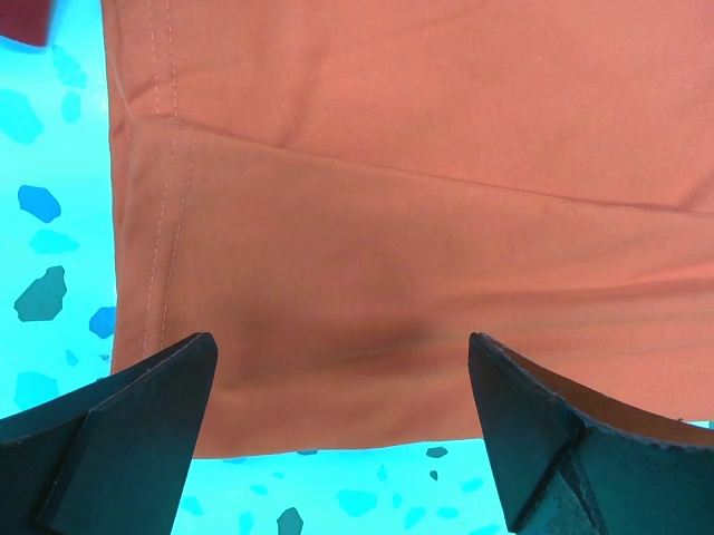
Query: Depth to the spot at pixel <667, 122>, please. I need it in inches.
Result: approx. 7.5 inches
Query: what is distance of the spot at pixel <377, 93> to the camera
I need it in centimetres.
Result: approx. 17.2 centimetres
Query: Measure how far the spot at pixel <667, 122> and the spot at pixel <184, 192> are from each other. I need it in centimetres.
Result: approx. 20.9 centimetres
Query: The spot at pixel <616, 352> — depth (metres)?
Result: approx. 0.209 metres
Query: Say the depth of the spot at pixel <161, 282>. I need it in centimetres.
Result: approx. 17.4 centimetres
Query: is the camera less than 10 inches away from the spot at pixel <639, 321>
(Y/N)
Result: Y
